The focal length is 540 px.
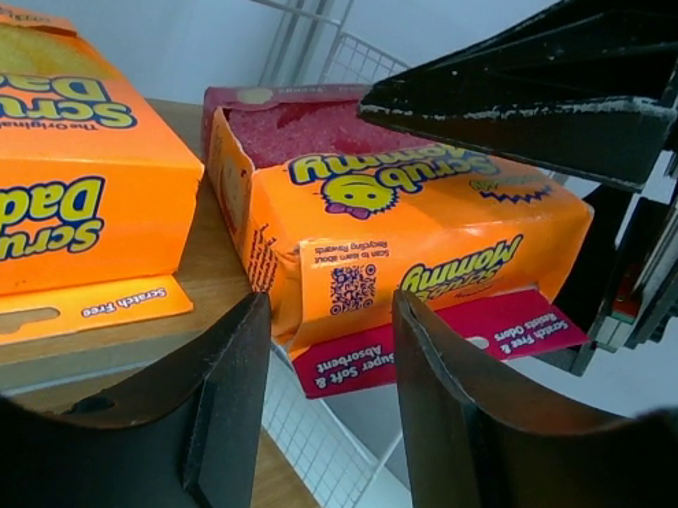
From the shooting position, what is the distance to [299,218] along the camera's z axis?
143 mm

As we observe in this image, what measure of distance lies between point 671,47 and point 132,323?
15.1cm

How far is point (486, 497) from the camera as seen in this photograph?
6.1cm

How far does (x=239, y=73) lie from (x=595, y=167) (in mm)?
460

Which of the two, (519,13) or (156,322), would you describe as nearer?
(156,322)

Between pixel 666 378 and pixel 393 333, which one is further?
pixel 666 378

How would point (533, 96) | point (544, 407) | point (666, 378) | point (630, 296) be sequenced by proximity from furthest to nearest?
point (666, 378)
point (630, 296)
point (533, 96)
point (544, 407)

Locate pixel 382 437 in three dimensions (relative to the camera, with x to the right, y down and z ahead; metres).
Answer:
(0.041, 0.172, 0.509)

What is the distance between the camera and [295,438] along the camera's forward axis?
1.536 ft

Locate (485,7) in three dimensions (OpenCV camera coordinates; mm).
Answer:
(119, -200, 429)

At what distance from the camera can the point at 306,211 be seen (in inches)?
5.76

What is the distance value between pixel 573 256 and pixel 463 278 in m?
0.048

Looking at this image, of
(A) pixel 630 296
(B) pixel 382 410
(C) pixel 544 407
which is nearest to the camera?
(C) pixel 544 407

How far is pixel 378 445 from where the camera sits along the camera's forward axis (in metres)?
0.504

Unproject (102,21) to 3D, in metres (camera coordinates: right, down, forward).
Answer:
(-0.184, -0.180, 0.402)

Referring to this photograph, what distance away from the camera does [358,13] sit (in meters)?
0.497

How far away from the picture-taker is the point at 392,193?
159 millimetres

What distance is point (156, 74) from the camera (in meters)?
0.466

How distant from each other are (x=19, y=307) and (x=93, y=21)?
34.2 cm

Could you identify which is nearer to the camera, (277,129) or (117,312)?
(117,312)

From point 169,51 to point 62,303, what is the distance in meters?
0.381

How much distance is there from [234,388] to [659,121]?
10.3cm

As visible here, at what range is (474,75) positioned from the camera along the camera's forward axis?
0.148m
